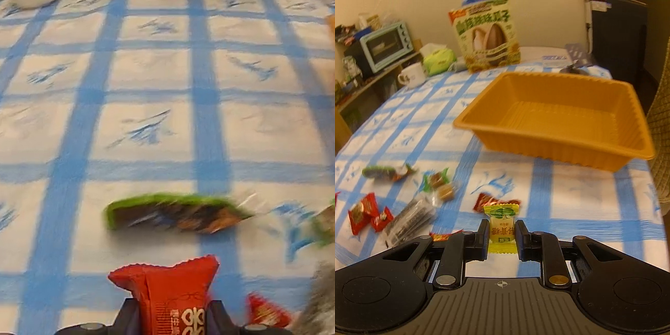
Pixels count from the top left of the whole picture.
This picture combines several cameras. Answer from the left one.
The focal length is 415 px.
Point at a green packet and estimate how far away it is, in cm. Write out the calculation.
Pixel: (175, 214)
Opposite edges: (104, 210), (253, 215)
Span in the image = sqrt((253 - 104)**2 + (215 - 210)**2) = 149 px
Actual span ~ 10.2 cm
Depth = focal length * actual span / span in the image = 415 * 10.2 / 149 = 28.4 cm
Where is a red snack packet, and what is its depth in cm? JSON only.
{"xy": [169, 329], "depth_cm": 13.9}
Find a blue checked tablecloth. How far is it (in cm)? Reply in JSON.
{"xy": [74, 123], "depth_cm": 38.1}
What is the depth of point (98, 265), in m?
0.279
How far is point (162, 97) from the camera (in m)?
0.410
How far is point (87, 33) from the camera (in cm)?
51.1
